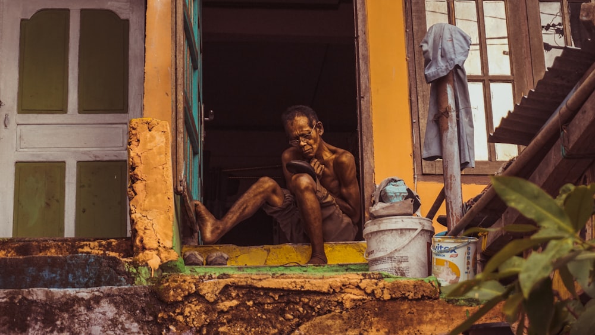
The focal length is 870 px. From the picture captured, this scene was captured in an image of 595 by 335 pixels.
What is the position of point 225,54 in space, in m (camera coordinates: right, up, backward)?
(-0.83, 1.31, -10.04)

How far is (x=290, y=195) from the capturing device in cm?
606

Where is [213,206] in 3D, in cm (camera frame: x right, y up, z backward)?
(-103, -47, -1060)

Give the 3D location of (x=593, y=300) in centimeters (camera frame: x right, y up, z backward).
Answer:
(64, -29, -188)

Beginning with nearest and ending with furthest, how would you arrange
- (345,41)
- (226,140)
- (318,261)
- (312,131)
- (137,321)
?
(137,321)
(318,261)
(312,131)
(345,41)
(226,140)

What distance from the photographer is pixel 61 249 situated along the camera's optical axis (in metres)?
4.27

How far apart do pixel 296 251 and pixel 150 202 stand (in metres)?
1.52

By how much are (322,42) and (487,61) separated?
112 inches

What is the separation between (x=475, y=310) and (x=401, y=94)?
2506mm

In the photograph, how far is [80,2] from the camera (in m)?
6.64

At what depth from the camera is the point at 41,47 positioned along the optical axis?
257 inches

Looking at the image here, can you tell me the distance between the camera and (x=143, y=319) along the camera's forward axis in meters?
3.71

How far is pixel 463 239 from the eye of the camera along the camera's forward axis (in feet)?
14.0

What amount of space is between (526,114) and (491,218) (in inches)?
22.4

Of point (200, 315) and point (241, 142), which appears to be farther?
point (241, 142)

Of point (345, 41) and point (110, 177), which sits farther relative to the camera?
point (345, 41)

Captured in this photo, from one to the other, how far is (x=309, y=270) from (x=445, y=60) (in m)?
1.36

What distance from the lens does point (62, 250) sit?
168 inches

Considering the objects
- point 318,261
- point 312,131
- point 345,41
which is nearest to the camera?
point 318,261

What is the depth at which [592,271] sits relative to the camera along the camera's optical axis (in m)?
1.52

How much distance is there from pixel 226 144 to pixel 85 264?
28.0 feet

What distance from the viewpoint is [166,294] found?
3734 mm

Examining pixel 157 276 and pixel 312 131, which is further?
pixel 312 131
